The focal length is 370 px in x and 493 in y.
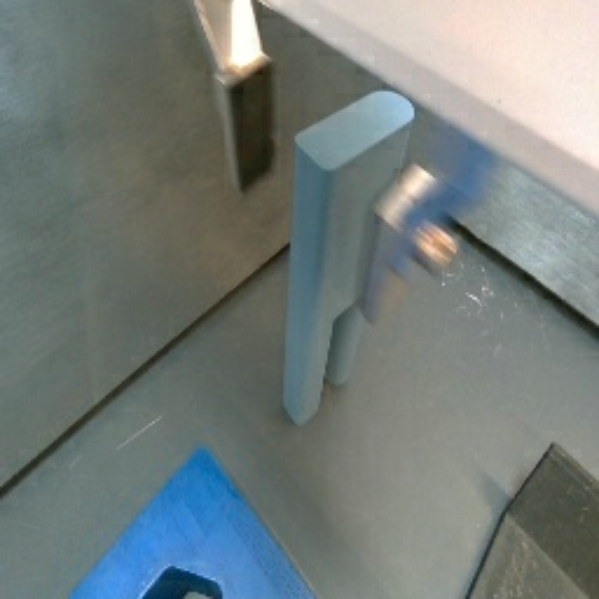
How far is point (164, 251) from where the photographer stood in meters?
0.250

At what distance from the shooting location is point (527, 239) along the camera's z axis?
300mm

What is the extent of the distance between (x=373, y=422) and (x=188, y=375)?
0.418 ft

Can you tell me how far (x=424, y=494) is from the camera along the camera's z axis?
0.220m

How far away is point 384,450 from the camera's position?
233 mm

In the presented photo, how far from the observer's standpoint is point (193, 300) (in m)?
0.262

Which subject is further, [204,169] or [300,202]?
[204,169]

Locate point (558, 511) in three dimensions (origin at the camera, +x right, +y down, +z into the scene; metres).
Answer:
(0.146, 0.087, 0.198)

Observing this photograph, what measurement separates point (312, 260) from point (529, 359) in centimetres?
21.4

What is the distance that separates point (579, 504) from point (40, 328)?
31.0cm

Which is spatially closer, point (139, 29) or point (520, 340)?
point (139, 29)

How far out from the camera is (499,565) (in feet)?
0.648

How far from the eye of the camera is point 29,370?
21.0 cm

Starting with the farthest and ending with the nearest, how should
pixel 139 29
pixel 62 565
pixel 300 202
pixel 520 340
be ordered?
pixel 520 340 > pixel 139 29 > pixel 62 565 > pixel 300 202

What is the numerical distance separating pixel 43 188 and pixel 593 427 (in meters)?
0.371

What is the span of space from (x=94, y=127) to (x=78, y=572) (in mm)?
192

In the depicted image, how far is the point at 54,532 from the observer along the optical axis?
201mm

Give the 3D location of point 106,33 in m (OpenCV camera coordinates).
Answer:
(-0.117, -0.126, 0.228)

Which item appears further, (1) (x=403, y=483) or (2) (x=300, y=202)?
(1) (x=403, y=483)

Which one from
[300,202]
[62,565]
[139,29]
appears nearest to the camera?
[300,202]

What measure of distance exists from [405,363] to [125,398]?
19.5 cm

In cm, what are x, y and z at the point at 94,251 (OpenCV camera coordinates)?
(-12.4, -2.2, 22.7)

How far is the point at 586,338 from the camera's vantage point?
0.283 meters
